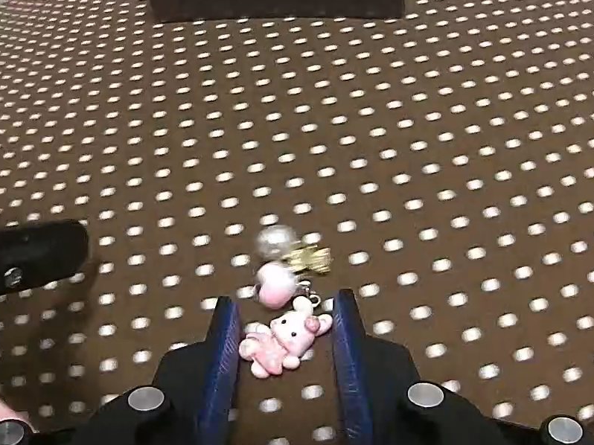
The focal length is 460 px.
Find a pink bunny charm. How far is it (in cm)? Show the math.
Location: (275, 346)
Edge pixels: (276, 319), (300, 361)
Size in pixels = √((300 − 276)² + (361 − 319)²) = 48 px
Actual size ≈ 1.3 cm
Distance = focal length × actual size ÷ size in pixels = 460 × 1.3 ÷ 48 = 12.5 cm
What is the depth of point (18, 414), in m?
0.121
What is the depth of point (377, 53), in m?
0.198
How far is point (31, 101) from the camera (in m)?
0.223
